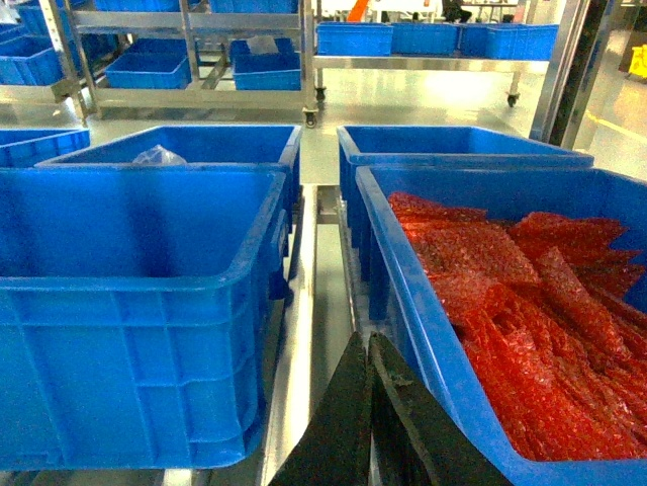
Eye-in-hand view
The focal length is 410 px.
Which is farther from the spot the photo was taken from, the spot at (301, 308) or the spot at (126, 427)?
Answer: the spot at (301, 308)
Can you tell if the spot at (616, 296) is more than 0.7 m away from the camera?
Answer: no
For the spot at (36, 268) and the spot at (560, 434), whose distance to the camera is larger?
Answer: the spot at (36, 268)
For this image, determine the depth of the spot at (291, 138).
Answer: 0.810 m
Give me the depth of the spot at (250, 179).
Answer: 0.547 m
